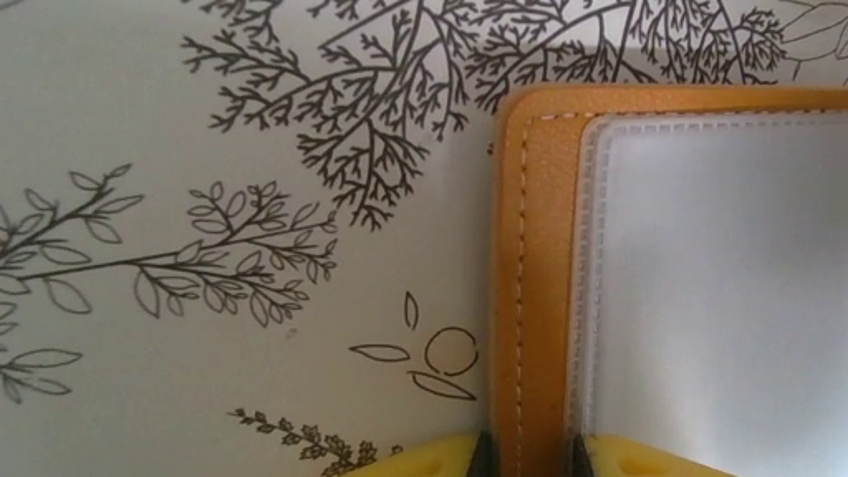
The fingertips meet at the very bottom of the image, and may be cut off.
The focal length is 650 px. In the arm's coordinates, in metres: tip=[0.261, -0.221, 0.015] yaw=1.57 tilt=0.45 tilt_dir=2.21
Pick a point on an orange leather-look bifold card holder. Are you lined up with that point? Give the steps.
Orange leather-look bifold card holder: pixel (775, 287)
Spot straight below the gripper: (531, 462)
Offset right in the picture ≈ 0.041 m
Offset up in the picture ≈ 0.022 m
Picture right, in the arm's axes = (cos(yaw), sin(yaw)) = (cos(1.57), sin(1.57)) = (0.001, 1.000)
Picture up, in the arm's axes = (-sin(yaw), cos(yaw)) = (-1.000, 0.001)
Move = offset right * picture right + offset up * picture up = 0.041 * (0.001, 1.000) + 0.022 * (-1.000, 0.001) = (-0.022, 0.041) m
Goal = tip + move = (0.261, -0.221) + (-0.022, 0.041) = (0.239, -0.180) m
Distance to move = sqrt((-0.022)^2 + 0.041^2) = 0.047 m
Lined up (within 0.02 m)? 0.047 >= 0.02, so no
